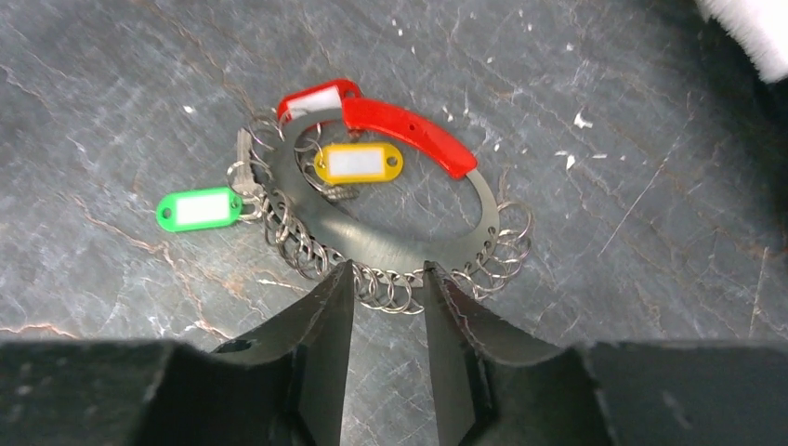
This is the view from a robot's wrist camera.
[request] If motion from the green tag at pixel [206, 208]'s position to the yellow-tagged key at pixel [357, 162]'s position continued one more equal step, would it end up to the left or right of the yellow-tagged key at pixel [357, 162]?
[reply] right
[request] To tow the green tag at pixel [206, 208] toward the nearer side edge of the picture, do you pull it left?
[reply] yes
